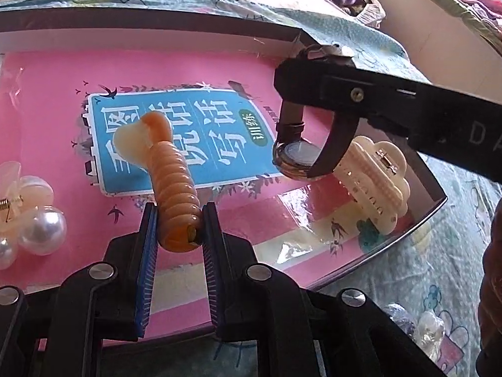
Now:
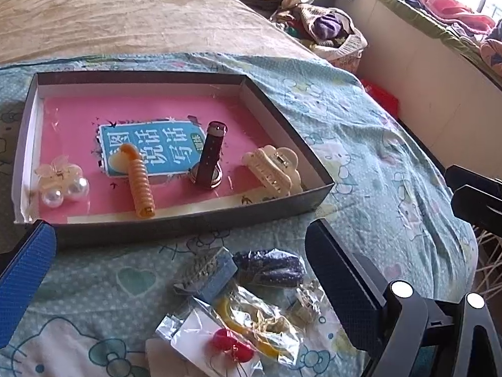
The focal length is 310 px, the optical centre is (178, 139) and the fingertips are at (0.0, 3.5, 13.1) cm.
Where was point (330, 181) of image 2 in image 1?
[441, 195]
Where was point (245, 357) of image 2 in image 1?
out of view
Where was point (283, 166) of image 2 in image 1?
[390, 172]
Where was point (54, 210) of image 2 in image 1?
[0, 274]
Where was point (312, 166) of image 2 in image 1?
[414, 171]
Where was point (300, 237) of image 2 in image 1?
[399, 277]
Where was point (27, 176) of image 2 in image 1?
out of view
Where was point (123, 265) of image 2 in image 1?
out of view
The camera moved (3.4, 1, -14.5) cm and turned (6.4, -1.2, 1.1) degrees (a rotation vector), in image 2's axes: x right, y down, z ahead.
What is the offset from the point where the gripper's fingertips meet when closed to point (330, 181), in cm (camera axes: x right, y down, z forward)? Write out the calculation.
In image 1: (441, 195)
Lens distortion: too large to triangulate
Estimated depth ≈ 29.9 cm
Right of the camera ≈ 16.1 cm
Down from the camera ≈ 4.4 cm
Offset = (right, down, depth) − fingertips = (16.1, 4.4, 29.9) − (0.0, 3.5, 13.1) = (16.1, 0.9, 16.8) cm
Would the fingertips close on that exact spot? no
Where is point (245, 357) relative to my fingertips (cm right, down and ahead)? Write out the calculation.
In image 1: out of view, so can't triangulate
Estimated depth ≈ 17.3 cm
Right of the camera ≈ 4.6 cm
Down from the camera ≈ 15.2 cm
Offset = (right, down, depth) − fingertips = (4.6, 15.2, 17.3) − (0.0, 3.5, 13.1) = (4.6, 11.7, 4.2) cm
Would the fingertips close on that exact spot? no
